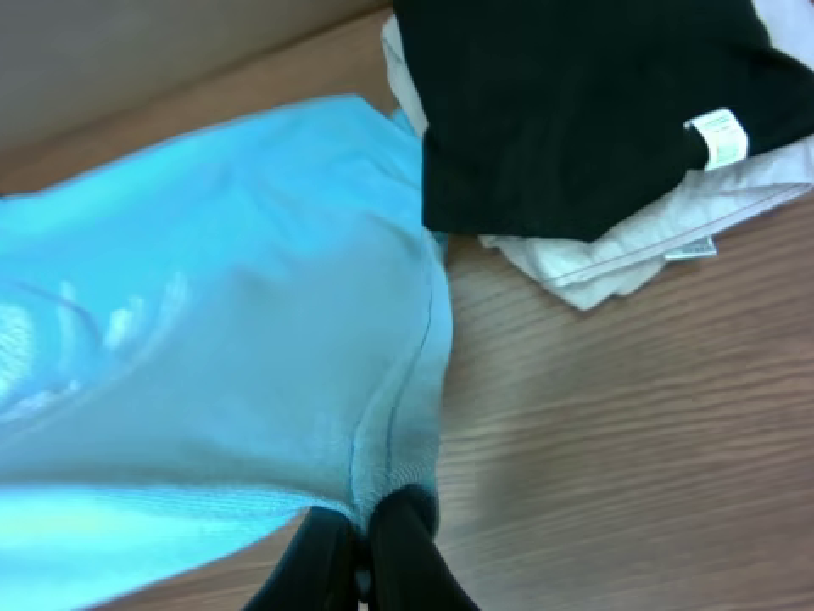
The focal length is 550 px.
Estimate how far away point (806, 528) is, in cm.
38.2
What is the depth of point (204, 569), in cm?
46.8
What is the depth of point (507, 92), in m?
0.362
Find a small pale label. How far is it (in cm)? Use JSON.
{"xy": [718, 126], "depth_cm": 31.3}
